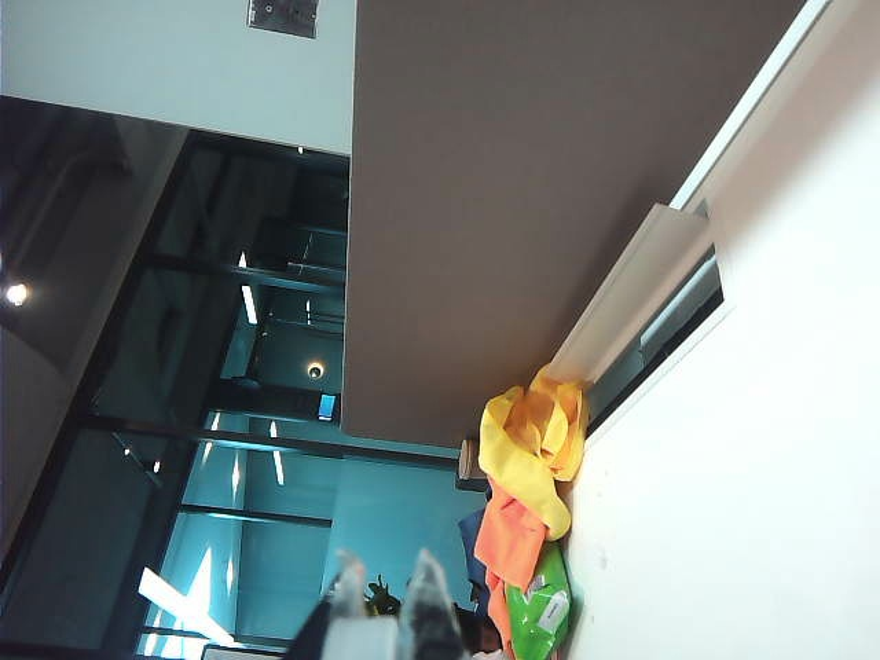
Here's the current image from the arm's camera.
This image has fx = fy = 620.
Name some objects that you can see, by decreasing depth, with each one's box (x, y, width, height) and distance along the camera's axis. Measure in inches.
1. dark blue cloth: [458, 509, 32, 107], 38.0 in
2. yellow cloth: [478, 367, 110, 173], 35.1 in
3. orange cloth: [474, 480, 72, 177], 33.9 in
4. green plastic bag: [506, 542, 66, 118], 30.2 in

